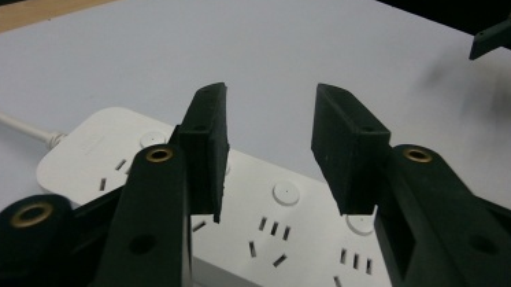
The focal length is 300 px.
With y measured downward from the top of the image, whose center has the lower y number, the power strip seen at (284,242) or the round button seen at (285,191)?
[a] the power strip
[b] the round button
b

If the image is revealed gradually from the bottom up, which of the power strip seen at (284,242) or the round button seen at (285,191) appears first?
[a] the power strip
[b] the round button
a

